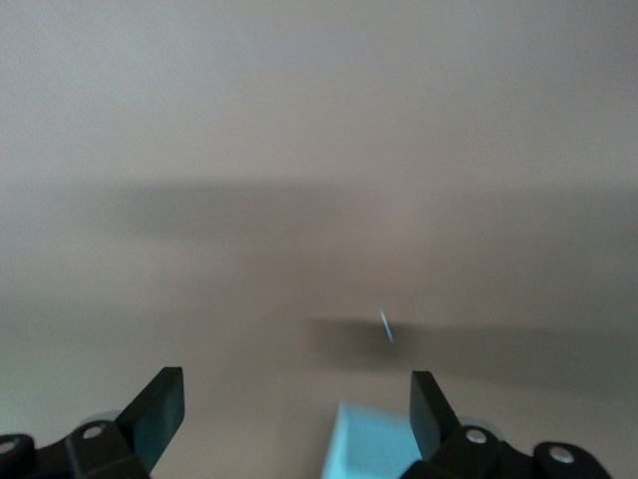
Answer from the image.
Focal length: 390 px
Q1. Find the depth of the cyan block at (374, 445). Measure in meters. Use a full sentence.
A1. The scene depth at the cyan block at (374, 445) is 0.211 m.

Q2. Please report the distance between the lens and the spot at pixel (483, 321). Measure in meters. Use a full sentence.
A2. The picture puts the spot at pixel (483, 321) at a depth of 0.205 m.

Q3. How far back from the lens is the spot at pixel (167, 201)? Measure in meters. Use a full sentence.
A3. The camera sees the spot at pixel (167, 201) at a depth of 0.211 m.

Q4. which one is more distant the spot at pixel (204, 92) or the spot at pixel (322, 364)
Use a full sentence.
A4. Between the spot at pixel (204, 92) and the spot at pixel (322, 364), the object deeper in the scene is the spot at pixel (322, 364).

